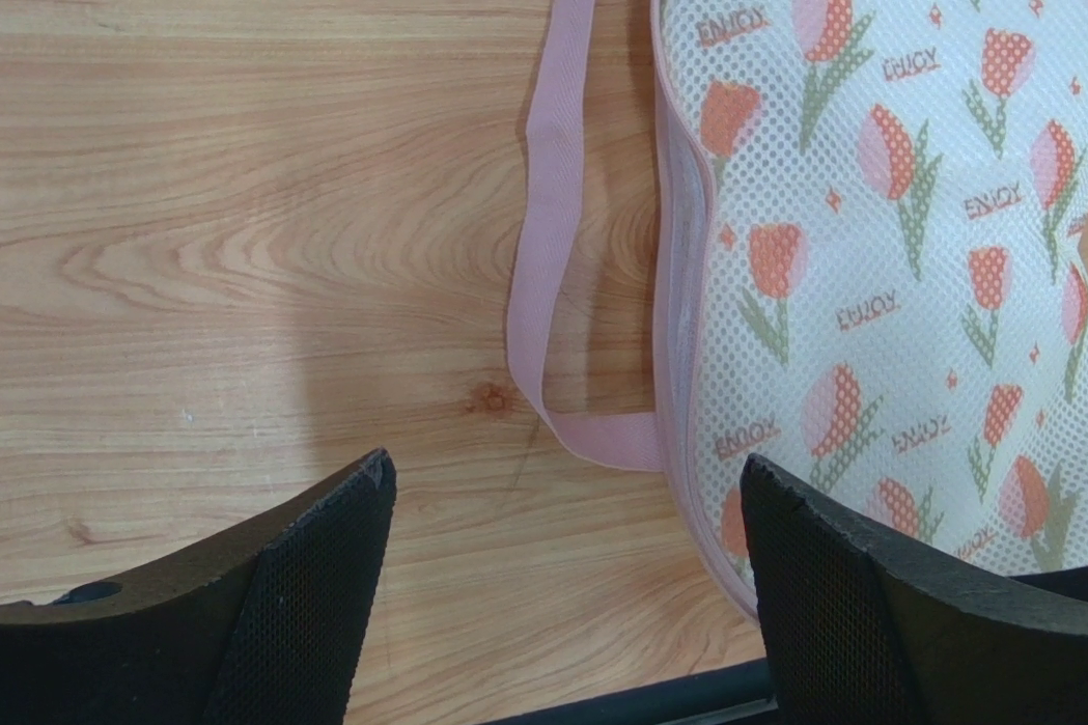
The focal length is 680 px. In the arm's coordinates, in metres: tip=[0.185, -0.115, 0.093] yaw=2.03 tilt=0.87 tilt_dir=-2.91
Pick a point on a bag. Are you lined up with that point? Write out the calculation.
Bag: pixel (910, 265)
Going straight down, the gripper lands at: (502, 425)
Offset right in the image ≈ 0.122 m
Offset up in the image ≈ 0.055 m
Image right, in the arm's axes = (cos(yaw), sin(yaw)) = (cos(2.03), sin(2.03)) = (-0.443, 0.896)
Image up, in the arm's axes = (-sin(yaw), cos(yaw)) = (-0.896, -0.443)
Move = offset right × image right + offset up × image up = 0.122 × (-0.443, 0.896) + 0.055 × (-0.896, -0.443) = (-0.103, 0.085) m
Target = tip + move = (0.185, -0.115) + (-0.103, 0.085) = (0.082, -0.030) m
Distance to move = √((-0.103)² + 0.085²) = 0.134 m
Lined up (within 0.02 m)? 0.134 ≥ 0.02, so no
